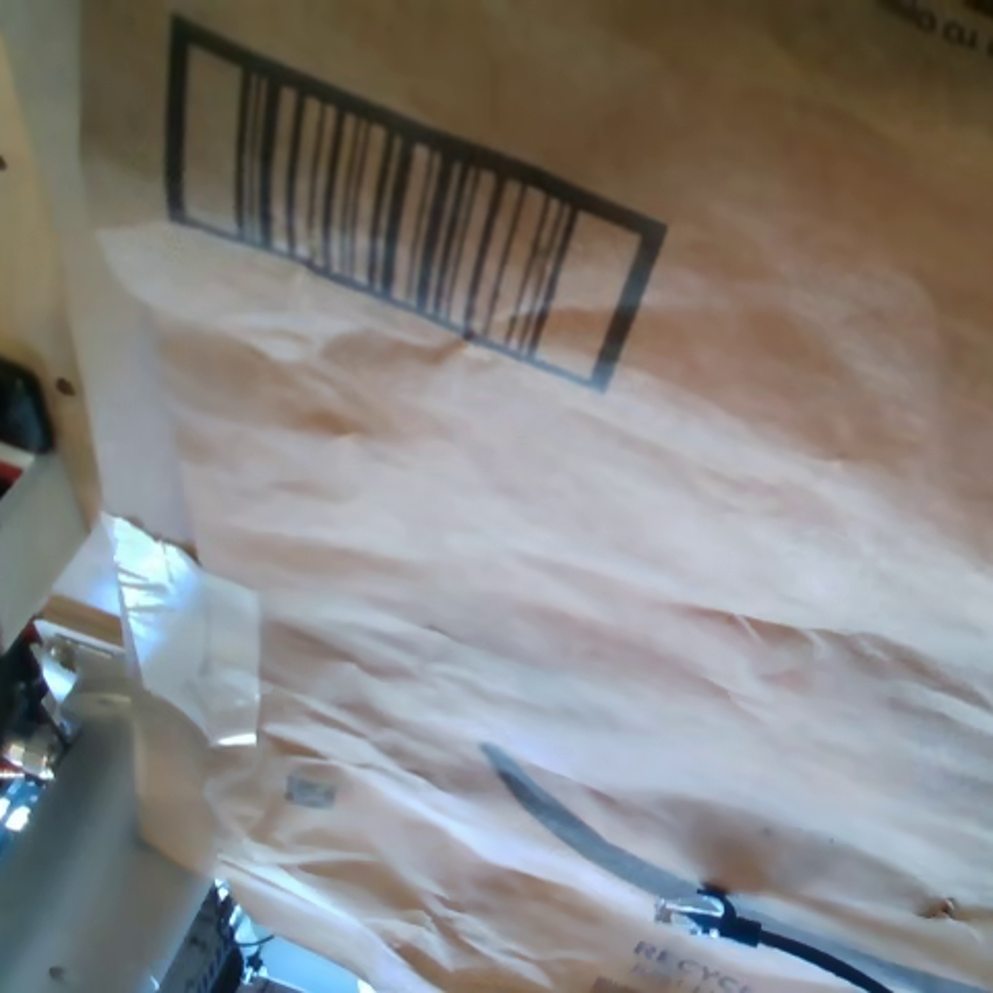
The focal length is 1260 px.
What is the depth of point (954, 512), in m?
0.21
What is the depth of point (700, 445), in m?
0.21
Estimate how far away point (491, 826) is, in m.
0.45
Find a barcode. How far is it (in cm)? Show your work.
Location: (408, 205)
Edge pixels: (166, 114), (637, 313)
Span in the image = √((637 − 166)² + (313 − 114)²) = 511 px
Physical span ≈ 7.1 cm
Distance = focal length × physical span ÷ span in the image = 1260 × 7.1 ÷ 511 = 17.5 cm
